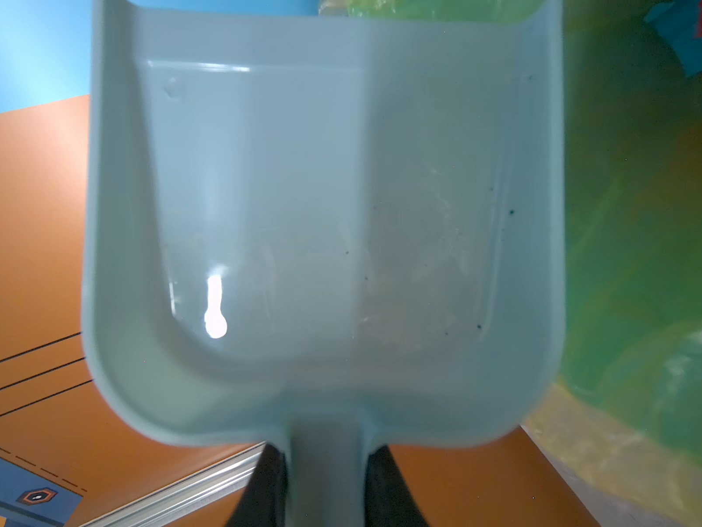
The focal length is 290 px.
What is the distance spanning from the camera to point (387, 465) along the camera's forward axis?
0.08m

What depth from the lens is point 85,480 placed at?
0.44m

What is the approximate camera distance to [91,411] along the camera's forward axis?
37.5 cm

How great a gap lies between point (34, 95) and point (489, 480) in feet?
2.49

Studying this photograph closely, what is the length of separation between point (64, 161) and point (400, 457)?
66.0cm

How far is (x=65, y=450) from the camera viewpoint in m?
0.39

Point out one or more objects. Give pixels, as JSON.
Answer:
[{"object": "bin liner", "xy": [644, 273]}, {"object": "pale blue dustpan", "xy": [325, 205]}]

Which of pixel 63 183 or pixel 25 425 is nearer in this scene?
pixel 63 183

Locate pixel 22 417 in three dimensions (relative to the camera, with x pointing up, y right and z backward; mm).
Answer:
(-180, -409, -336)

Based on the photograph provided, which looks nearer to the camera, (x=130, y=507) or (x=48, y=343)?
(x=48, y=343)

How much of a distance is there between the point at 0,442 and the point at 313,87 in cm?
56.4

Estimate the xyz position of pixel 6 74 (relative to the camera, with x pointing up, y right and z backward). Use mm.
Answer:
(115, -223, -170)

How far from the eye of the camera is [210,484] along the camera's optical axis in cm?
56.0

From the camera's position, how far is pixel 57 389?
1.102 feet

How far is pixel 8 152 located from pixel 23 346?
20.9 cm

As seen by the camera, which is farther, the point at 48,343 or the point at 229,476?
the point at 229,476

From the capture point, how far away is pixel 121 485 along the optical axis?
491 mm

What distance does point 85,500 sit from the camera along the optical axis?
0.47 m
